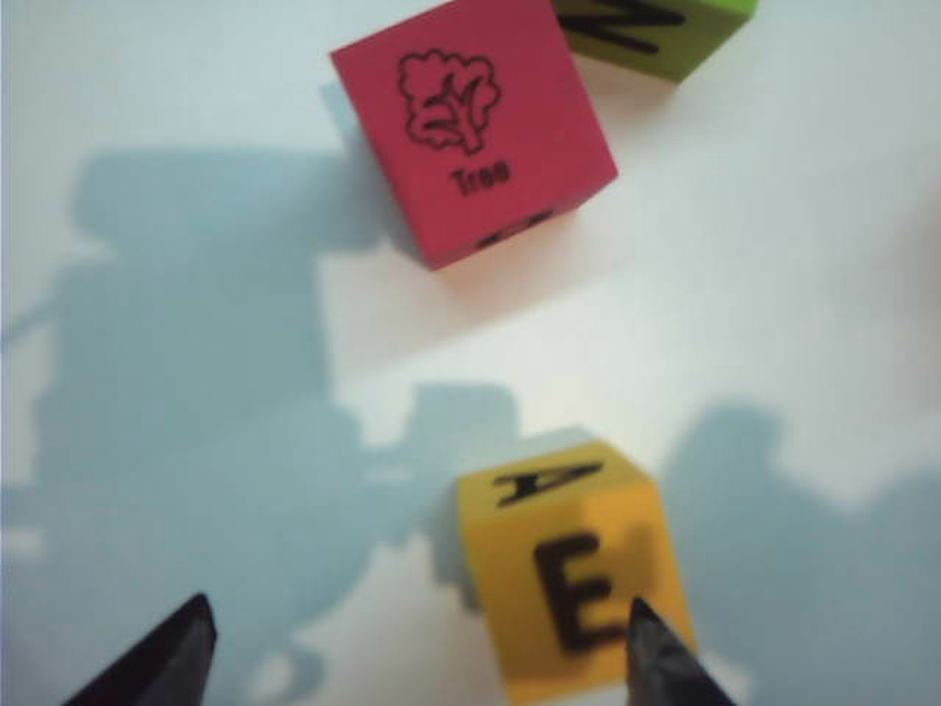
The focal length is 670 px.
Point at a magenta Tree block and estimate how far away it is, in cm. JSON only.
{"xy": [471, 127], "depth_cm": 15.2}
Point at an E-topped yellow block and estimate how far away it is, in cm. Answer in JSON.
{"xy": [575, 581], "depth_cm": 16.6}
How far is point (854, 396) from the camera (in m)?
0.215
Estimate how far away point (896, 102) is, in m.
0.207
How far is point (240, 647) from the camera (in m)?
0.215
